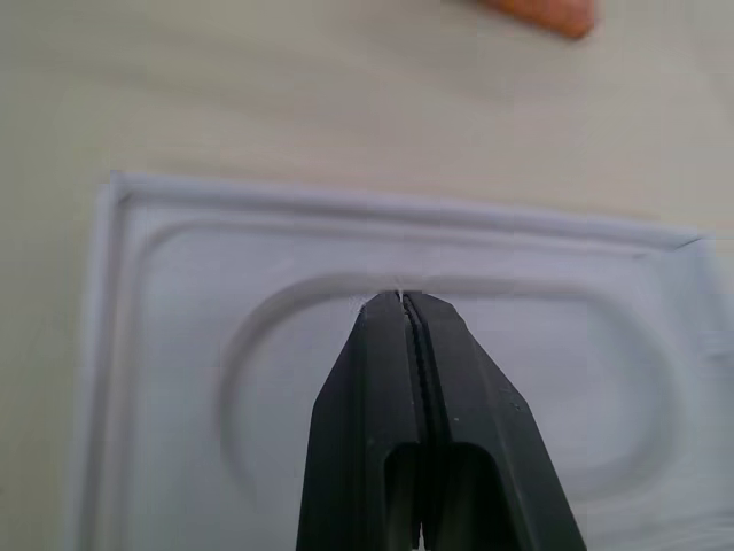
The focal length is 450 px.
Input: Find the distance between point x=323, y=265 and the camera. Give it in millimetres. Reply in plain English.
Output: 111 millimeters.
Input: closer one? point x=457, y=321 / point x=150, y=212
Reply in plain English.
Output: It looks like point x=457, y=321 is nearer.
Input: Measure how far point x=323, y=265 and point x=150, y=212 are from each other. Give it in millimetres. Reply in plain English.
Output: I get 42 millimeters.
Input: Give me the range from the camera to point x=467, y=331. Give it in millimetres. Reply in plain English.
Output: I'd estimate 75 millimeters.
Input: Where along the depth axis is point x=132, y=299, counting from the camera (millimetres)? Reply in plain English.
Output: About 96 millimeters.
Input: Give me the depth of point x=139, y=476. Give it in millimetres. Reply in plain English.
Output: About 86 millimeters from the camera.
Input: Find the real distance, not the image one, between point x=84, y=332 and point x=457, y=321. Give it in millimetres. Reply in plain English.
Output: ~73 millimeters
